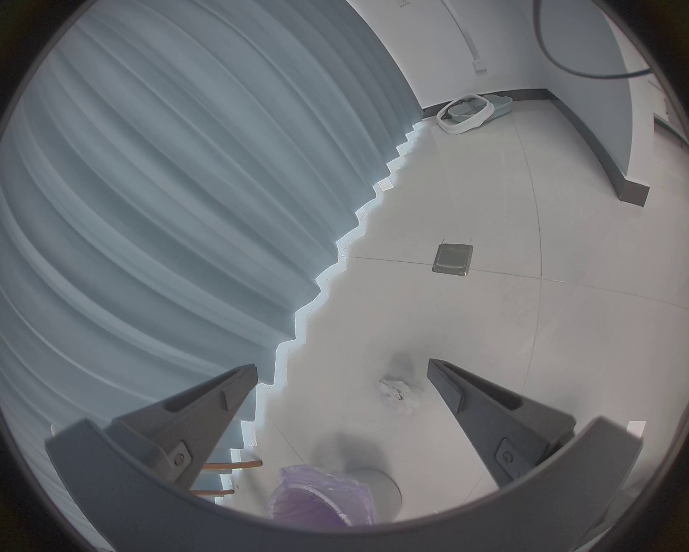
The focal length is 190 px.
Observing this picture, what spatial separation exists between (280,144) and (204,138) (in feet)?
0.841

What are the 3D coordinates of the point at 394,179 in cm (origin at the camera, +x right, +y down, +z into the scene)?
(28.5, -54.8, 95.8)

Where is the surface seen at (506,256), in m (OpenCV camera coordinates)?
(0.468, -0.058, 0.428)

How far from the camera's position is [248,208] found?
0.546 metres

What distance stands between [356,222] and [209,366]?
33.36 inches

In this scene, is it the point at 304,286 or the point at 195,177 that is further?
the point at 304,286

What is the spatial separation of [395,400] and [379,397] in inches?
3.47

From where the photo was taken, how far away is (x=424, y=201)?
73.1 cm

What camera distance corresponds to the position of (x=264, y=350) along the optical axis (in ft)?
2.340

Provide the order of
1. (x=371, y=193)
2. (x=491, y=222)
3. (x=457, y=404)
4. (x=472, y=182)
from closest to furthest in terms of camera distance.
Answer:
(x=457, y=404)
(x=491, y=222)
(x=472, y=182)
(x=371, y=193)

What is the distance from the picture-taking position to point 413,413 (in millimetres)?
390

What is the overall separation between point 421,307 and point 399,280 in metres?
0.133

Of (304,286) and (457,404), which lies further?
(304,286)

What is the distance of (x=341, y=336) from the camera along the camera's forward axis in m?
0.648

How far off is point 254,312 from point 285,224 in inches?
13.11

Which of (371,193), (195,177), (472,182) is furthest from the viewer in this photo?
(371,193)

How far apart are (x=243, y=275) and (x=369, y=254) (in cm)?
50.0

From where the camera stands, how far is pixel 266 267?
62.5 centimetres

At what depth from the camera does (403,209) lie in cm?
78.7

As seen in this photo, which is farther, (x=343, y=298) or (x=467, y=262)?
(x=343, y=298)

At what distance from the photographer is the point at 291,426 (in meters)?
0.550

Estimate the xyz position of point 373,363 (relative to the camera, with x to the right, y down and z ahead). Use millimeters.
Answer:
(89, 262, 529)

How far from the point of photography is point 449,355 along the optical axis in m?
0.415
